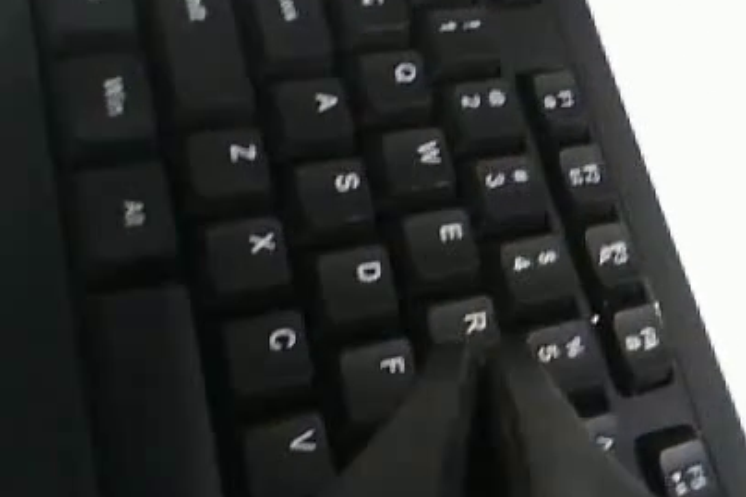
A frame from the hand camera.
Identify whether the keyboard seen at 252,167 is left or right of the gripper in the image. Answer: left
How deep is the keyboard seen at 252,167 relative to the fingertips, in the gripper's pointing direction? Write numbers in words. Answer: seven centimetres
